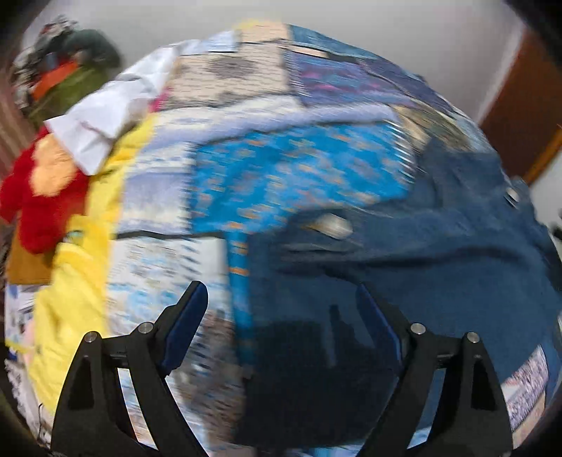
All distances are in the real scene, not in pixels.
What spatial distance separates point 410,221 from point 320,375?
16.3 cm

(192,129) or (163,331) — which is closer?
(163,331)

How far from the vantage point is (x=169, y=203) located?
19.7 cm

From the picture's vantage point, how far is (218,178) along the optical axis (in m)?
0.216

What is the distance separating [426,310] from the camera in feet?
0.497

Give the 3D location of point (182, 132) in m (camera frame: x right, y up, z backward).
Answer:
(-0.129, 0.123, -0.243)

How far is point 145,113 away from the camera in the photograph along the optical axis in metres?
0.311

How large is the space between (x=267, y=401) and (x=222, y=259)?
0.142 m

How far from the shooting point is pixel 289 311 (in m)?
0.169

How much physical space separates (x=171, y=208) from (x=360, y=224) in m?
0.186

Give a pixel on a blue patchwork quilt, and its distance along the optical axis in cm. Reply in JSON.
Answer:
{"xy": [281, 169], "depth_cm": 22.9}

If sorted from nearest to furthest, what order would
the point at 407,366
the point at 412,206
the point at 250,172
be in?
the point at 407,366, the point at 412,206, the point at 250,172

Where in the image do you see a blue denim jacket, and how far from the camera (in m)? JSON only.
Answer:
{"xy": [422, 267], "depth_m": 0.173}

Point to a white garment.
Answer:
(105, 120)

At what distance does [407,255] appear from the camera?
17.9 cm

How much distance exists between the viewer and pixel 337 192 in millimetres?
225

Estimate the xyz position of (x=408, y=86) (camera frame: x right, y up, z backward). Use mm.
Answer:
(292, 321, -353)

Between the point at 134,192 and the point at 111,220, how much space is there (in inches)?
1.56

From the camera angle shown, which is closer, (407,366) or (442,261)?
(407,366)

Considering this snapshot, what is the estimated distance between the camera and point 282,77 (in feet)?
1.136
